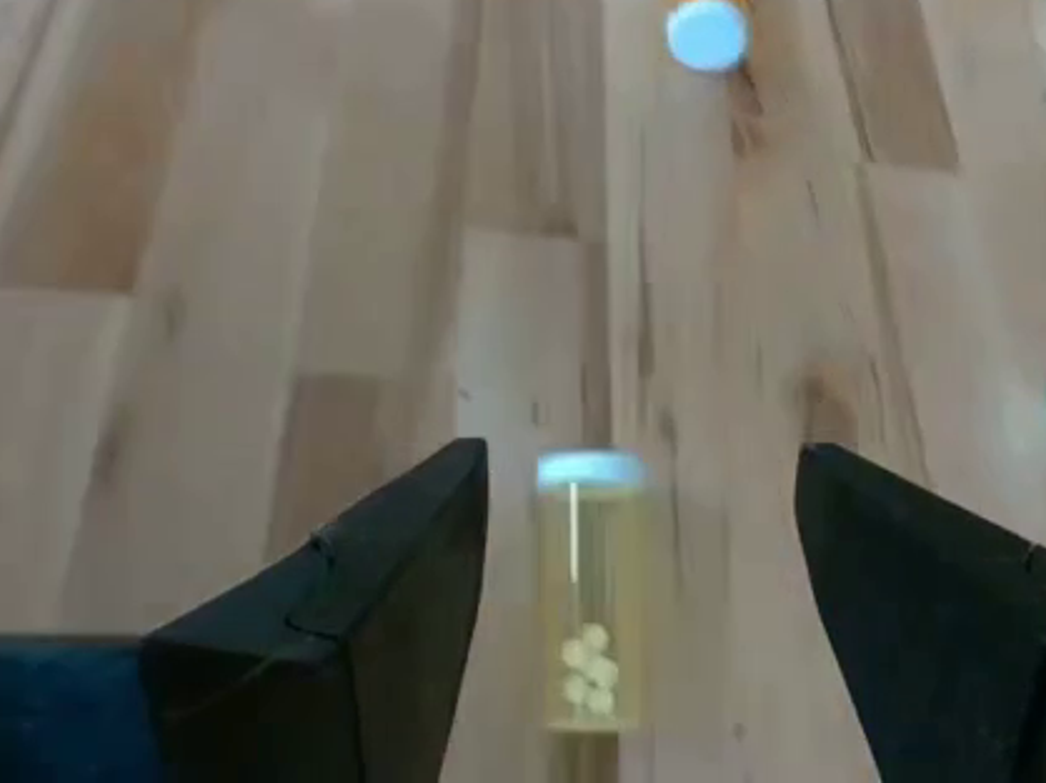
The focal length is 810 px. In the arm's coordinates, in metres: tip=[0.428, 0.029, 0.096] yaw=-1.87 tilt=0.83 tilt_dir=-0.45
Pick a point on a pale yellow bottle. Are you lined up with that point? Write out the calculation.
Pale yellow bottle: pixel (584, 596)
Spot straight below the gripper: (556, 604)
Error right in the picture ≈ 0.008 m
Error up in the picture ≈ 0.002 m
Picture right, in the arm's axes = (cos(yaw), sin(yaw)) = (cos(-1.87), sin(-1.87)) = (-0.295, -0.956)
Picture up, in the arm's axes = (-sin(yaw), cos(yaw)) = (0.956, -0.295)
Move = error right × picture right + error up × picture up = 0.008 × (-0.295, -0.956) + 0.002 × (0.956, -0.295) = (0.000, -0.008) m
New position = tip + move = (0.428, 0.029) + (0.000, -0.008) = (0.428, 0.021) m
Length of the move = √(0.000² + (-0.008)²) = 0.008 m
Lined up (within 0.02 m)? 0.008 < 0.02, so yes
